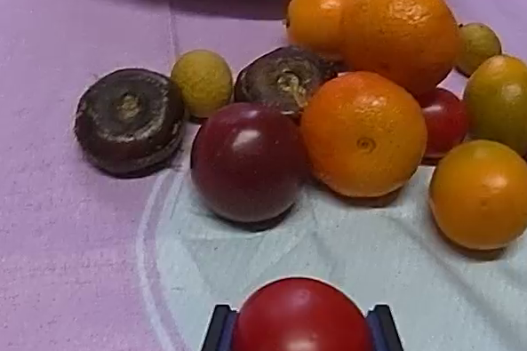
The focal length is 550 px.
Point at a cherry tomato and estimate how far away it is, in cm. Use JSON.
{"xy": [299, 335], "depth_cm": 10.2}
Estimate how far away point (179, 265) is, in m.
0.17
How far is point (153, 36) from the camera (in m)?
0.25
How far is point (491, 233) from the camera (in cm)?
17.3
